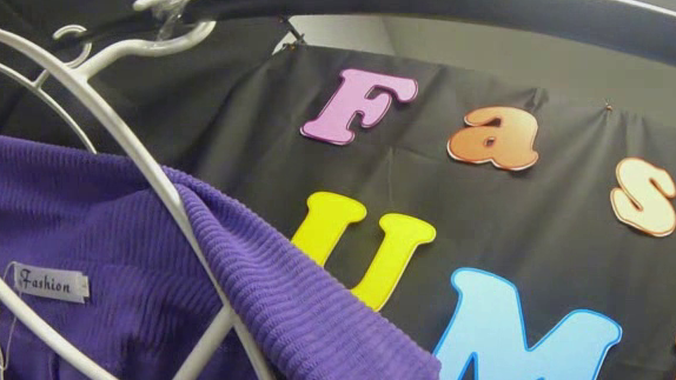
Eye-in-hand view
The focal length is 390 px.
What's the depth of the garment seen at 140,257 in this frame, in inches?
6.1 in.
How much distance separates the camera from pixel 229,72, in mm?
1249 mm.
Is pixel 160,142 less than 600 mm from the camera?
No.
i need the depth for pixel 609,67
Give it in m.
1.916 m.
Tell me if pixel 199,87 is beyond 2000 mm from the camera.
No.
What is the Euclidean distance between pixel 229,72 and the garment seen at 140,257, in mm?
1244 mm.
